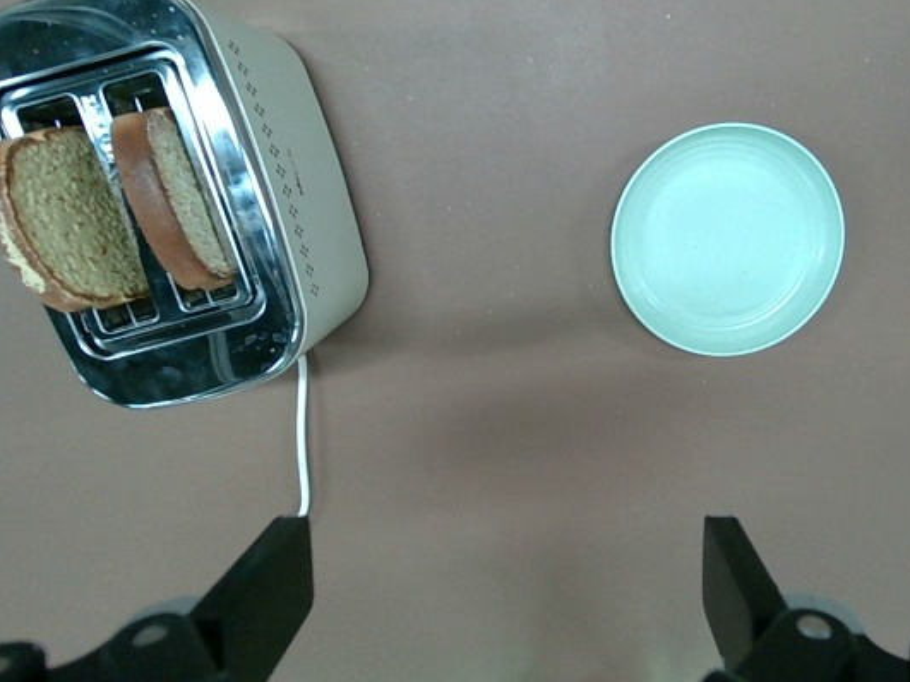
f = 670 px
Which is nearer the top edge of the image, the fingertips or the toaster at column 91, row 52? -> The toaster at column 91, row 52.
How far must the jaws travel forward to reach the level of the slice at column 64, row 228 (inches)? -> 8.5in.
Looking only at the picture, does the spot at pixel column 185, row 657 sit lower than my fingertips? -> Yep.
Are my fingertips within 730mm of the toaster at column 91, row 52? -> Yep.
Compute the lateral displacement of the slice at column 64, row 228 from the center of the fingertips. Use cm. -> 26.7cm left.
